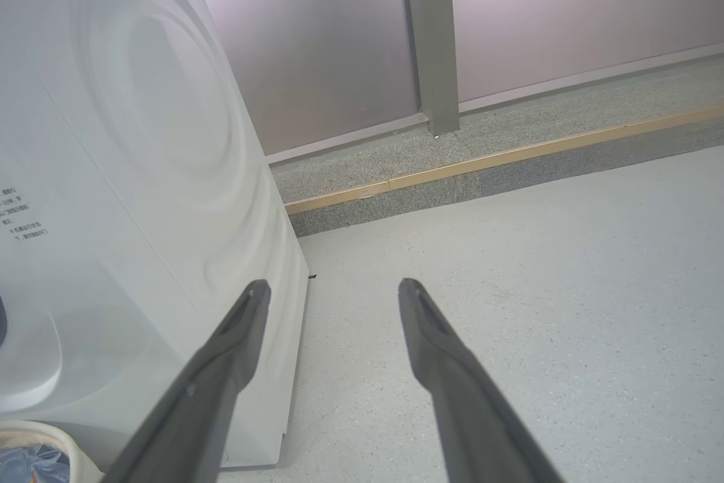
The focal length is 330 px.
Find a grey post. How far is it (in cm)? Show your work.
Position in the image: (440, 61)
Endpoints: (416, 68), (456, 65)
Size in the image = √((456 − 416)² + (68 − 65)²) = 40 px
Actual size ≈ 12.4 cm
Distance from the camera = focal length × actual size / size in the image = 330 × 12.4 / 40 = 102.3 cm
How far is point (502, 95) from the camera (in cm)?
105.2
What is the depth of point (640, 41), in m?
0.951
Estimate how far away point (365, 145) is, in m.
1.124
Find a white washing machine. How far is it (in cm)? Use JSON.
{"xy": [97, 212], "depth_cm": 24.9}
